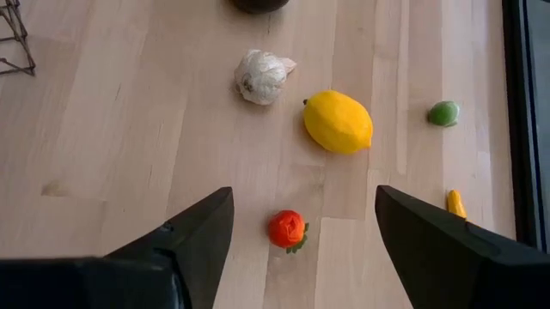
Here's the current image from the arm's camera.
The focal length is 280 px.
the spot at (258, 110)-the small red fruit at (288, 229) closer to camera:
small red fruit at (288, 229)
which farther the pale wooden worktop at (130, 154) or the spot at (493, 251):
pale wooden worktop at (130, 154)
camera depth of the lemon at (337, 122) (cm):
24.1
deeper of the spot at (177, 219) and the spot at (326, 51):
spot at (326, 51)
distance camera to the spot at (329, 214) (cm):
27.2
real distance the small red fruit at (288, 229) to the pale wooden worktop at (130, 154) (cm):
14.8
